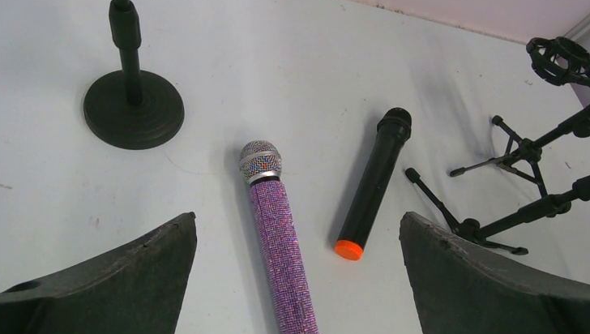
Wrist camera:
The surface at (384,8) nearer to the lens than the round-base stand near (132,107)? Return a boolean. False
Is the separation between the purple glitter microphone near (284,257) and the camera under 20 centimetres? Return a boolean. False
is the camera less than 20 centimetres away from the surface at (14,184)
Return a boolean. False
